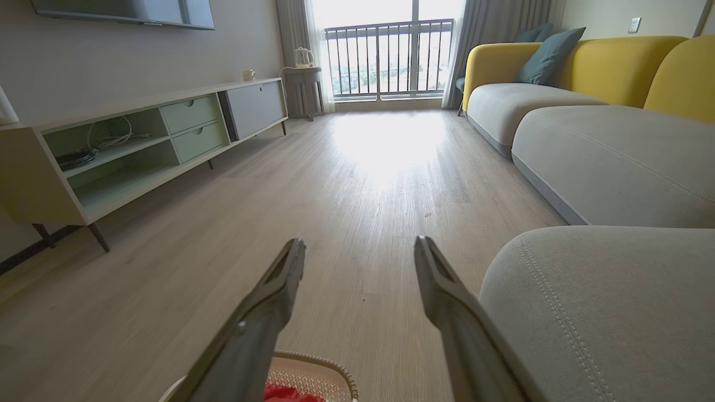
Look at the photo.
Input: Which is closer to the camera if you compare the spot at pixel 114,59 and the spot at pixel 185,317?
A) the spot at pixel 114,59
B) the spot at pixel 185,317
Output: B
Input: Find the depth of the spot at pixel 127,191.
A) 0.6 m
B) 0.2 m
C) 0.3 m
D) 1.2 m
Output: D
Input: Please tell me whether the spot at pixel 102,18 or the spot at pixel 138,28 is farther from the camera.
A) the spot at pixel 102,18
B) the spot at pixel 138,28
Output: B
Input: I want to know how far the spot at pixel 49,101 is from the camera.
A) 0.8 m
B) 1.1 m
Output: B
